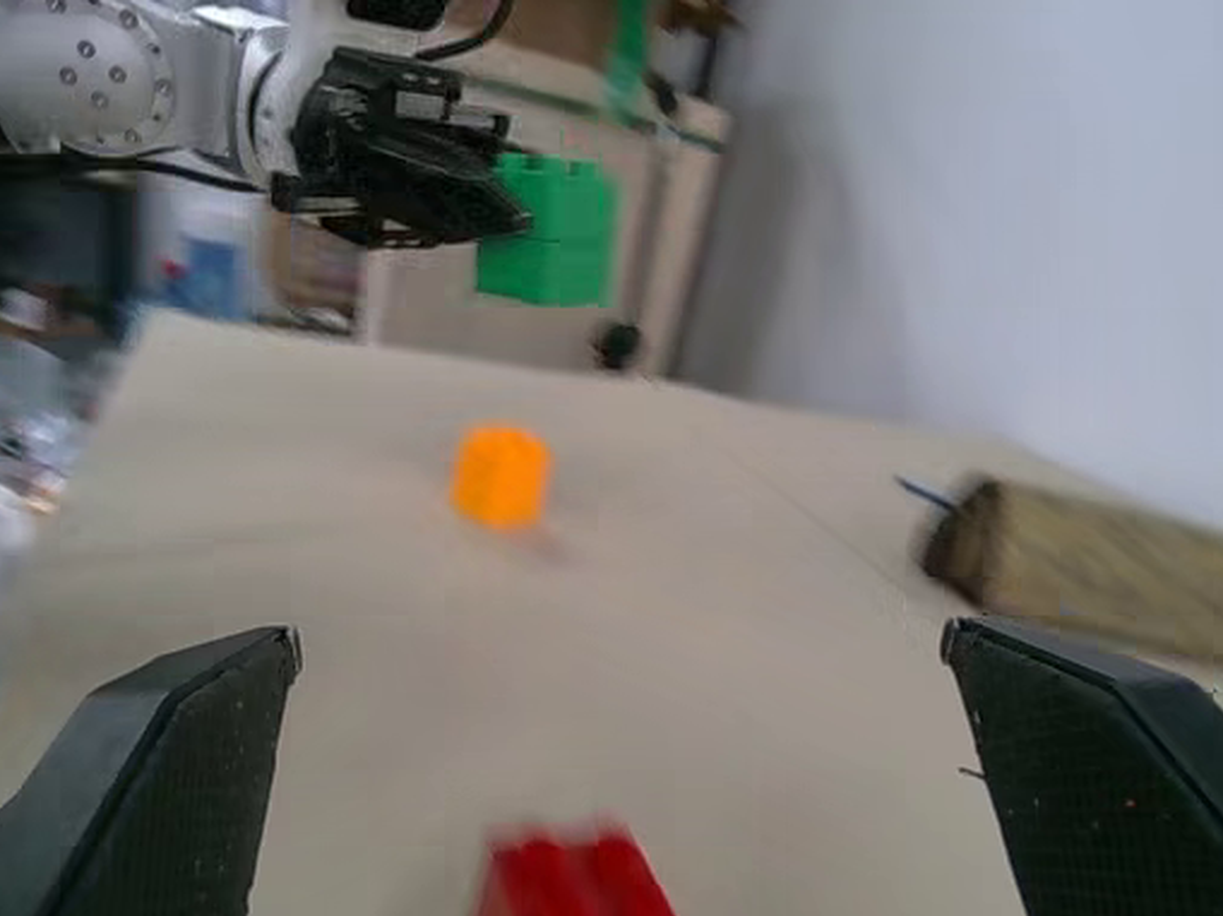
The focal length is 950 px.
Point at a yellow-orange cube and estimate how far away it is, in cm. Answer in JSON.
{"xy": [498, 472], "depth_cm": 42.3}
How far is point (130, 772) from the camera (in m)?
0.067
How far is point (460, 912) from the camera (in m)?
0.213
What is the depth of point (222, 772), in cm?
8.2
